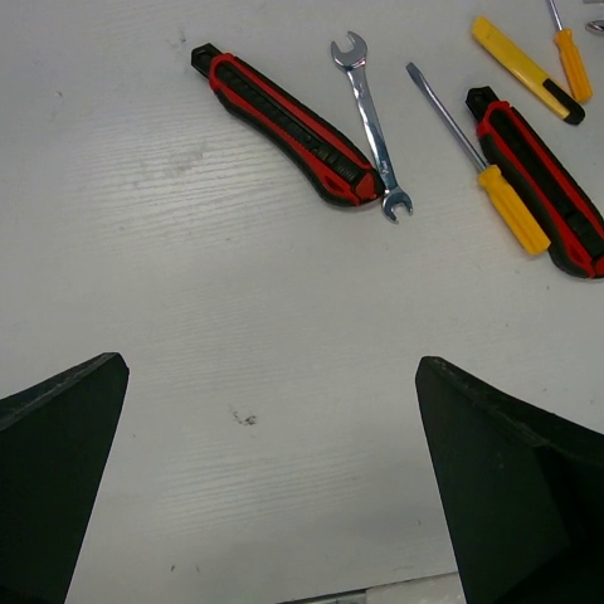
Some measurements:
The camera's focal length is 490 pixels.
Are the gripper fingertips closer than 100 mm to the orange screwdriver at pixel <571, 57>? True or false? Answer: false
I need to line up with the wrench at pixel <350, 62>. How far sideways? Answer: right: 48 mm
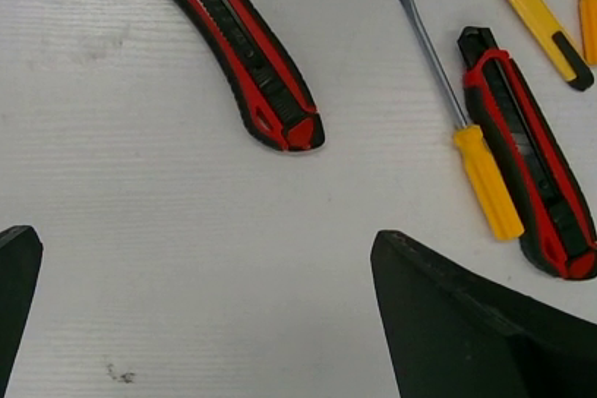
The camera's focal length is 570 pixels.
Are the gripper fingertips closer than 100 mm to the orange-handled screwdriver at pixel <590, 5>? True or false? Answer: false
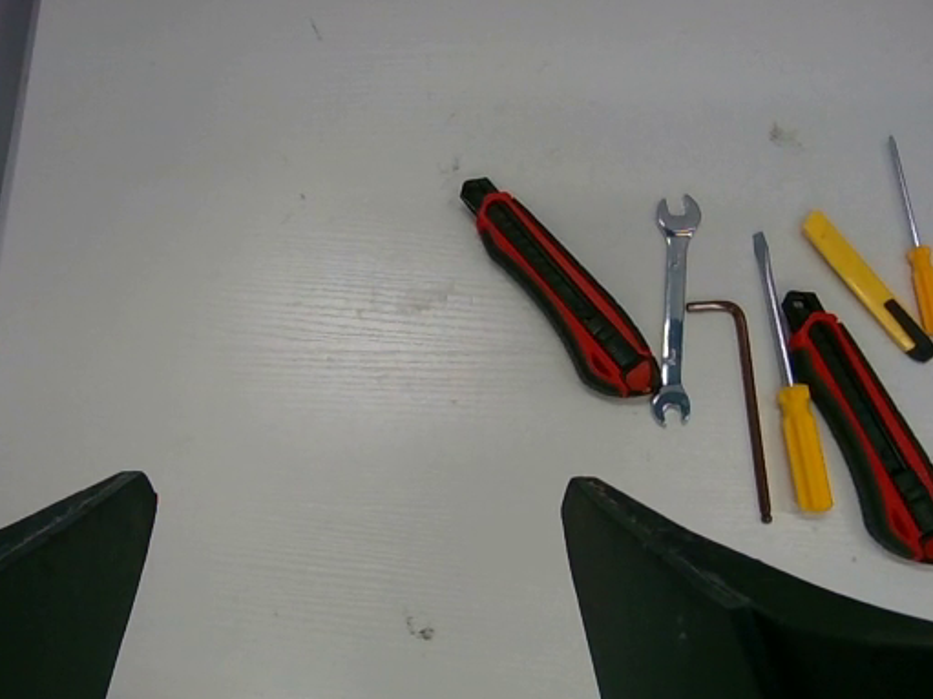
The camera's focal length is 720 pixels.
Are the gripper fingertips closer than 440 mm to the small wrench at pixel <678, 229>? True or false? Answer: true
